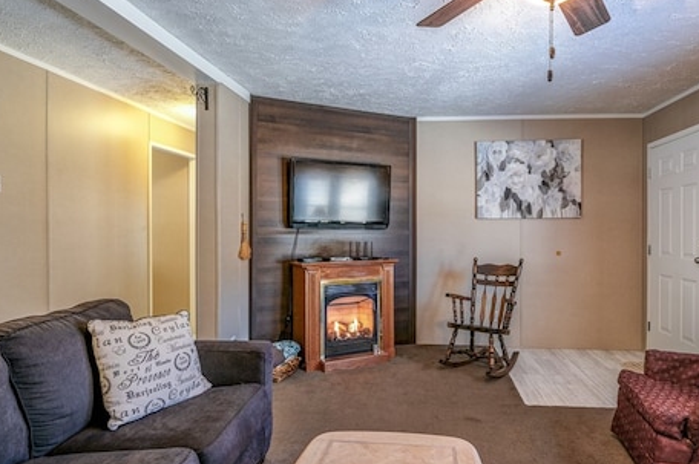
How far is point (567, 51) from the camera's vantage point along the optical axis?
2.59 meters

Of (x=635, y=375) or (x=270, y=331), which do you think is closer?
(x=635, y=375)

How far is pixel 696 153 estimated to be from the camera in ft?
10.2

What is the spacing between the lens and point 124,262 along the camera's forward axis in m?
4.23

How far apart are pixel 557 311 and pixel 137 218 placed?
4.40 m

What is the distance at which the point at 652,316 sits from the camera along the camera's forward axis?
12.3 feet

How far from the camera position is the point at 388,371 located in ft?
11.7

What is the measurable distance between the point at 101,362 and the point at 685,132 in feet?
14.4

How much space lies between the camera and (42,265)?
3404 mm

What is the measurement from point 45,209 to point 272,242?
5.56 feet

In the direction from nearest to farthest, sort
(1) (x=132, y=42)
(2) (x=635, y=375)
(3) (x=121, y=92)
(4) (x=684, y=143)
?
1. (2) (x=635, y=375)
2. (1) (x=132, y=42)
3. (4) (x=684, y=143)
4. (3) (x=121, y=92)

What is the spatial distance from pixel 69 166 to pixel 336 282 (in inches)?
92.7

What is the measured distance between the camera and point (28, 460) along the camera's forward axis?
5.26ft

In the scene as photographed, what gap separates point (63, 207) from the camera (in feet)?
11.8

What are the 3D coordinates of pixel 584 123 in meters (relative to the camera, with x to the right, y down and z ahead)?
(2.48, -1.14, 4.05)

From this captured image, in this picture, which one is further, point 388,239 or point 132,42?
point 388,239

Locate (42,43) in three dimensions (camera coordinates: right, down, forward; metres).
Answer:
(-2.03, -1.27, 3.03)

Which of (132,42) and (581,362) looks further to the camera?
(581,362)

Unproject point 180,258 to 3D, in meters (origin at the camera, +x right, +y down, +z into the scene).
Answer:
(-2.00, 0.31, 5.25)

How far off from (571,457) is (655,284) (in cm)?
249

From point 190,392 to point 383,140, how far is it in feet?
10.1

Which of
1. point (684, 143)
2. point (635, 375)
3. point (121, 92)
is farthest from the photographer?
point (121, 92)

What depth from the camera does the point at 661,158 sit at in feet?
11.8
